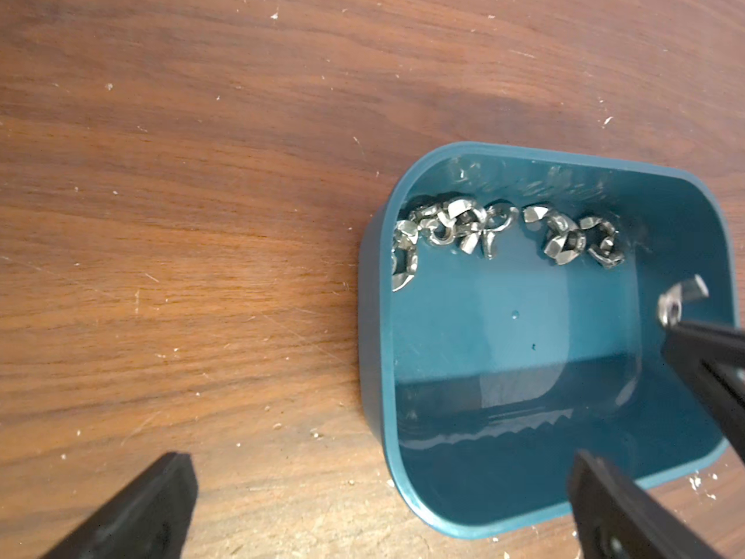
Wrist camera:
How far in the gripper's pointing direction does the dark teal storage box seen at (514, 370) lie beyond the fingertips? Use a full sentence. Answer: The forward offset of the dark teal storage box seen at (514, 370) from the gripper's fingertips along the gripper's pointing direction is 133 millimetres.
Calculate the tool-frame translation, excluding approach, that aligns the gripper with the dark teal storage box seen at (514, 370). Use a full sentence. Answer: To center the dark teal storage box seen at (514, 370) on the tool axis, the gripper moves 90 millimetres right and 101 millimetres down.
